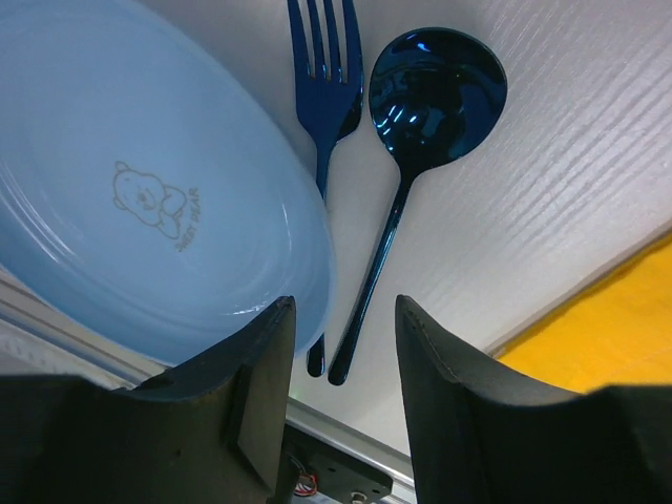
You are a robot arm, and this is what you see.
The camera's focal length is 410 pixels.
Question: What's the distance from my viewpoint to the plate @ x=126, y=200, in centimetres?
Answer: 20.4cm from the camera.

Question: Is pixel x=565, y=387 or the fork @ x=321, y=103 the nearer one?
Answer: I'd say the fork @ x=321, y=103.

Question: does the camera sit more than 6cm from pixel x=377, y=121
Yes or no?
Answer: Yes.

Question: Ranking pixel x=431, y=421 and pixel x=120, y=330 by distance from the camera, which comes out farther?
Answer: Pixel x=120, y=330 is the more distant one.

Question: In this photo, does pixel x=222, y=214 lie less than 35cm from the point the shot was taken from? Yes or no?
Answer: Yes.

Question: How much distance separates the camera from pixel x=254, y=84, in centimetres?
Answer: 14.7cm from the camera.

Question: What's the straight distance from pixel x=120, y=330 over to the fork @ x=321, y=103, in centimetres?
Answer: Best guess: 19.0cm.

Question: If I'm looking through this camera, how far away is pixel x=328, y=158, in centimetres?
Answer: That's 15.6cm.

